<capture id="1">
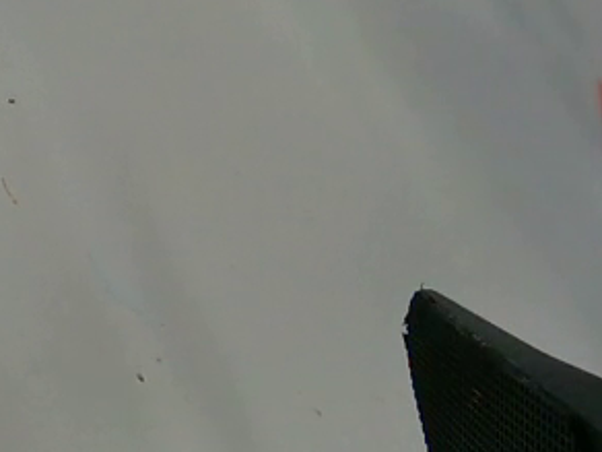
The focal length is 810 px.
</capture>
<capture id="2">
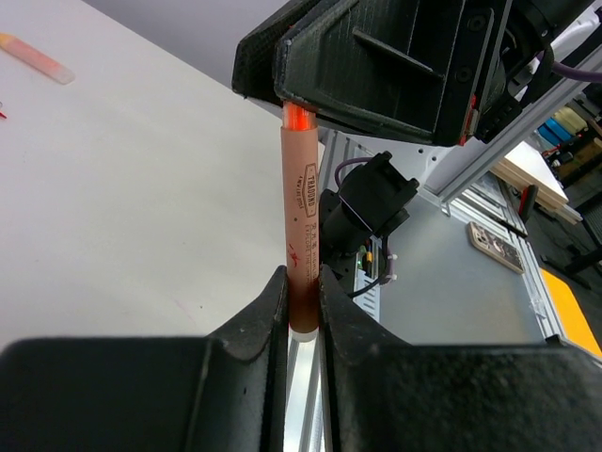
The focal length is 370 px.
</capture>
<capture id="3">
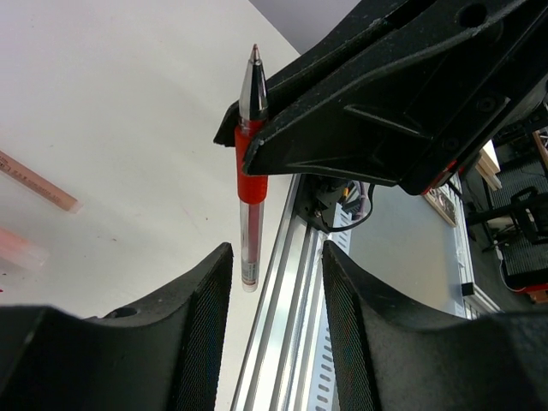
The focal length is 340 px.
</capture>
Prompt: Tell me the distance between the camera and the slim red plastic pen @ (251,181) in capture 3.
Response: about 10.8 cm

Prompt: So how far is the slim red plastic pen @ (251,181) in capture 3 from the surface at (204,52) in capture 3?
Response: about 40.6 cm

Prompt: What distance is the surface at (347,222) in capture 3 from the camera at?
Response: about 52.8 cm

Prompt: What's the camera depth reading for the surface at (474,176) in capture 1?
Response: about 46.4 cm

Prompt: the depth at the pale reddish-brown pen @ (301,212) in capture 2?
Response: about 11.3 cm

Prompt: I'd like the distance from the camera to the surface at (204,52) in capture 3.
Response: about 45.0 cm

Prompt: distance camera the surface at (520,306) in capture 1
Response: about 44.1 cm

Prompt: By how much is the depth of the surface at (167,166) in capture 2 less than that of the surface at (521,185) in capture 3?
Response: 333.2 cm

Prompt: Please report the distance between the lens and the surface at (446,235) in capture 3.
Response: about 79.2 cm

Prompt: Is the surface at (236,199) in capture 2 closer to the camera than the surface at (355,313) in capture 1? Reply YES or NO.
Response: NO

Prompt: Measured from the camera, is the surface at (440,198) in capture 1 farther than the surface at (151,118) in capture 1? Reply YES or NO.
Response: YES

